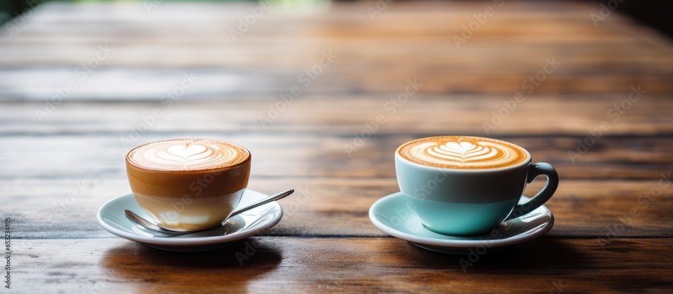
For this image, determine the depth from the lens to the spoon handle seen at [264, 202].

78.3 cm.

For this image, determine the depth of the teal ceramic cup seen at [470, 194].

73.4 cm.

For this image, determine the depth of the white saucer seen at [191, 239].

71.1 cm.

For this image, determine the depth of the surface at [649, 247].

76.1 cm.

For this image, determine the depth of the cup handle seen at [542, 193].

76.9 cm.

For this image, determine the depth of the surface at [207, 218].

74.9 cm.

